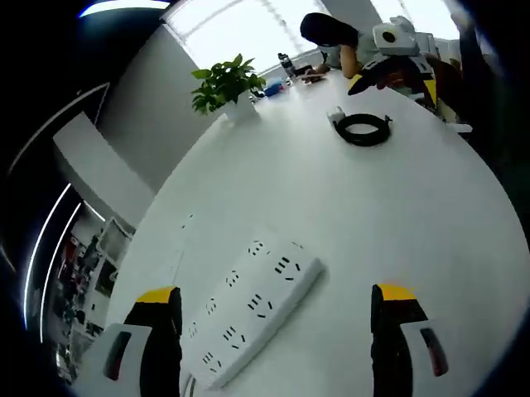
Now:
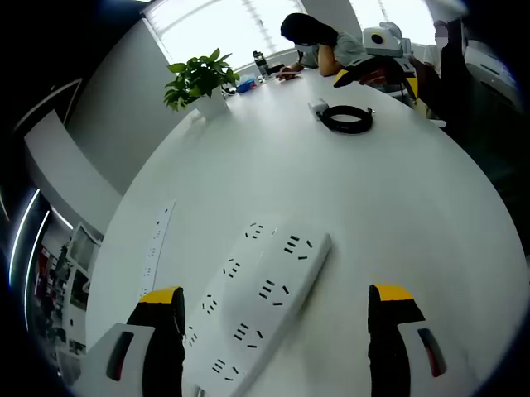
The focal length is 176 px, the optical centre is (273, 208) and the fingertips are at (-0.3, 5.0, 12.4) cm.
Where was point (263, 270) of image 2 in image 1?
[254, 285]
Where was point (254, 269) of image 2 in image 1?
[248, 283]
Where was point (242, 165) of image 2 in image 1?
[260, 176]
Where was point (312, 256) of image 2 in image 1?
[298, 279]
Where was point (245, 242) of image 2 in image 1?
[246, 257]
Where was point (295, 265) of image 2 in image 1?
[281, 285]
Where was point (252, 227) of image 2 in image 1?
[255, 244]
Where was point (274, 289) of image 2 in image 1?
[260, 302]
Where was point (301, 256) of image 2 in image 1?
[288, 277]
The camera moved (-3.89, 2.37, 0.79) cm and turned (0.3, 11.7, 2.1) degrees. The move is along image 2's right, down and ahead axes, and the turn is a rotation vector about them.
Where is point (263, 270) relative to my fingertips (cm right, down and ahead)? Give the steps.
In image 1: (254, 285)
Lens distortion: small
Without the rotation = (254, 285) rotated by (-0.3, -11.7, -2.1) degrees = (219, 291)
Shift in x = 219 − 263 = -44 px
Pixels from centre = 219 − 273 = -54 px
Depth = (focal length × move right − pixels from centre × move ahead) ÷ shift = (176 × (-3.89) − (-54) × 0.79) ÷ (-44) = (-684.64 − (-42.66)) ÷ (-44) = -641.98 ÷ (-44) = 14.6 cm
Right of the camera ≈ -0.9 cm
Down from the camera ≈ 5.5 cm
From the fingertips = (right, down, depth) − fingertips = (-0.9, 5.5, 14.6) − (-0.3, 5.0, 12.4) = (-0.6, 0.5, 2.2) cm
Between the fingers? no
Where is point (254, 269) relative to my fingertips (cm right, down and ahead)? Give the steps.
In image 1: (248, 283)
Lens distortion: small
Without the rotation = (248, 283) rotated by (-0.3, -11.7, -2.1) degrees = (213, 290)
Shift in x = 213 − 254 = -41 px
Pixels from centre = 213 − 273 = -60 px
Depth = (focal length × move right − pixels from centre × move ahead) ÷ shift = (176 × (-3.89) − (-60) × 0.79) ÷ (-41) = (-684.64 − (-47.4)) ÷ (-41) = -637.24 ÷ (-41) = 15.5 cm
Right of the camera ≈ -1.7 cm
Down from the camera ≈ 5.7 cm
From the fingertips = (right, down, depth) − fingertips = (-1.7, 5.7, 15.5) − (-0.3, 5.0, 12.4) = (-1.4, 0.7, 3.1) cm
Between the fingers? no
